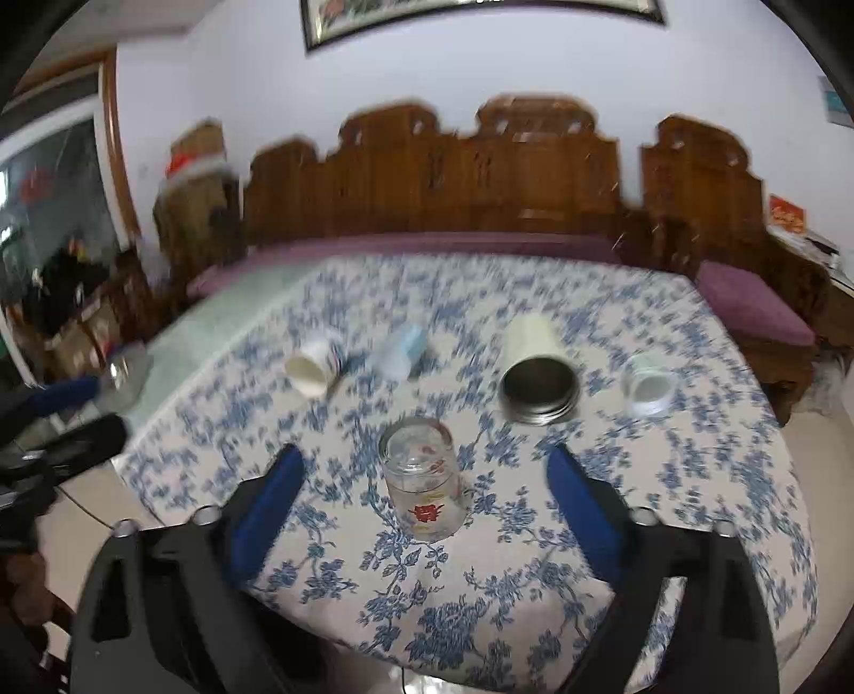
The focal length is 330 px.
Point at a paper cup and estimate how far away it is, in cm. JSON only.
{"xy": [313, 367], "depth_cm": 41.3}
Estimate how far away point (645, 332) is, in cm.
46.2
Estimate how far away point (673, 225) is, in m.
0.695
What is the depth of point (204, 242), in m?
1.550
